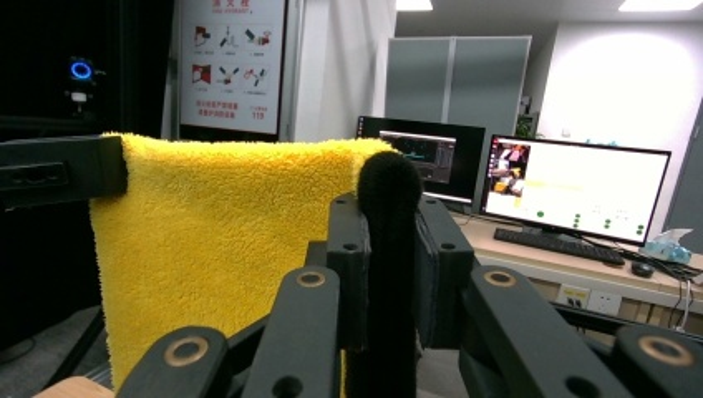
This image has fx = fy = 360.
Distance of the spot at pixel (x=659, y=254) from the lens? 131.8 cm
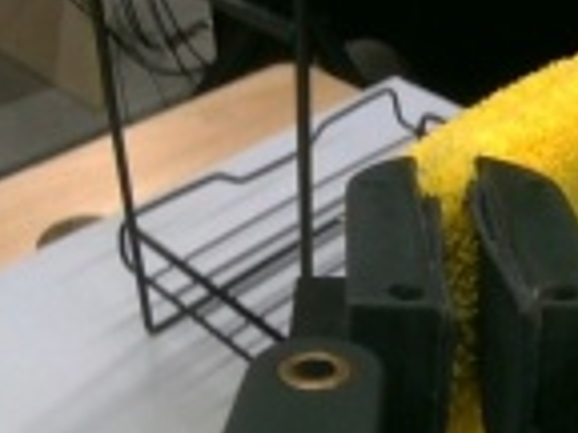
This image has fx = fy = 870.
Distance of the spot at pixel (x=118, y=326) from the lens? 41.9 cm
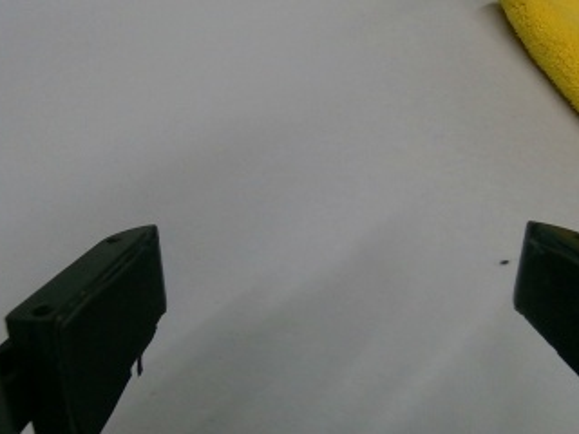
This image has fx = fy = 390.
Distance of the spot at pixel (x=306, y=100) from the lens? 19.5 cm
